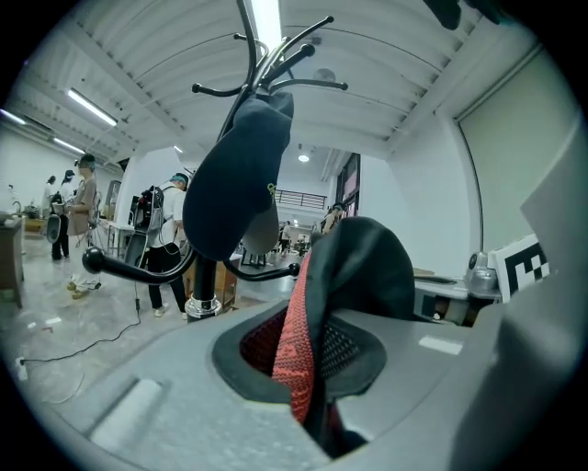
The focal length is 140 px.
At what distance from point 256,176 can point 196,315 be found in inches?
7.76

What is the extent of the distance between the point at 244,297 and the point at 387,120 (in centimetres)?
319.1

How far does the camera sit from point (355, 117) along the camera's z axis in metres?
1.509

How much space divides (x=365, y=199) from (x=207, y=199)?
3102mm

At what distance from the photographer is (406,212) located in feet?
4.746

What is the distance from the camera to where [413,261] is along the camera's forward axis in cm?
121.8

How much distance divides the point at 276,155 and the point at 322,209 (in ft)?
17.002

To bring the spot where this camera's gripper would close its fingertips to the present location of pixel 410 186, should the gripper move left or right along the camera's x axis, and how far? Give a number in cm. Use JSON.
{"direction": "right", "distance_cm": 146.7}

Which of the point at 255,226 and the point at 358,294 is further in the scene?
the point at 255,226

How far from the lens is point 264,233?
0.919ft

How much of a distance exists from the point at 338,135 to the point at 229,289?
2.699 metres

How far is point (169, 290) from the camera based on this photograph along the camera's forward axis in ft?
5.417

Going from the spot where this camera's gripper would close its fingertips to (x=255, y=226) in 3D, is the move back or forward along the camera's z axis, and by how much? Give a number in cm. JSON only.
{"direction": "forward", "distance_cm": 15.5}

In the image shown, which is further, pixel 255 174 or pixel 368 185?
pixel 368 185

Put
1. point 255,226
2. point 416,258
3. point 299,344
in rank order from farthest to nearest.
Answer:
point 416,258 → point 255,226 → point 299,344

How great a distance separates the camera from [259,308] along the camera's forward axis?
0.087m

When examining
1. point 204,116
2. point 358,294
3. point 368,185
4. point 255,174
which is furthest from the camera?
point 368,185

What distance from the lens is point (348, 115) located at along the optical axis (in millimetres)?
1509

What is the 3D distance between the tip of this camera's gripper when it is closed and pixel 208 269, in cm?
13.7

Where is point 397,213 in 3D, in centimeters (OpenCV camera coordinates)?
(143.2, -24.9, 163.4)

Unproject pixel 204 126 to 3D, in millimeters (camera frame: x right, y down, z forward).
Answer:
(-1575, -1881, 1862)

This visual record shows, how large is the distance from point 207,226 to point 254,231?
6.05 inches

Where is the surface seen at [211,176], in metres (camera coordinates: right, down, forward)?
(-0.071, -0.049, 0.107)

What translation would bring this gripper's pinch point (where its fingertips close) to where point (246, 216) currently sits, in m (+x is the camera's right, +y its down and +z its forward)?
(-0.059, -0.071, 0.039)

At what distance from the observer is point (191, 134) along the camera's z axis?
2.023m

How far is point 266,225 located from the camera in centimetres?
27.3
